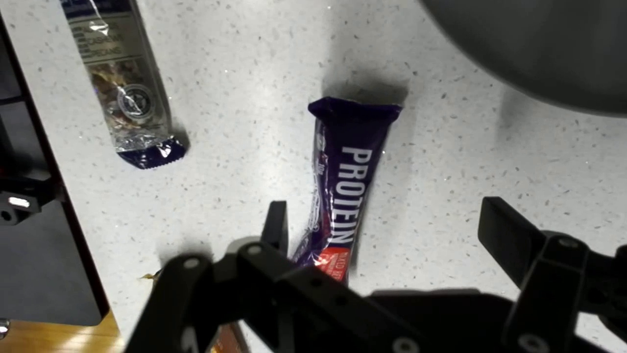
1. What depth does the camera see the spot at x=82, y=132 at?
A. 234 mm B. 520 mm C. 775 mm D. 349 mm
A. 234 mm
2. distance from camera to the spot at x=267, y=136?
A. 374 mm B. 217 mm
B. 217 mm
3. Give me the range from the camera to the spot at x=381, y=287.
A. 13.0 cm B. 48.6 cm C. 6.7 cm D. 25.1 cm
D. 25.1 cm
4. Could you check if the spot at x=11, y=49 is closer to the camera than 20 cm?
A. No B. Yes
A. No
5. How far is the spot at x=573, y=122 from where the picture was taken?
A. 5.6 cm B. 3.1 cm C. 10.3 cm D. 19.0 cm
D. 19.0 cm
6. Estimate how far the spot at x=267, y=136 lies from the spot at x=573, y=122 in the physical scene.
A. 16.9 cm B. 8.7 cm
A. 16.9 cm
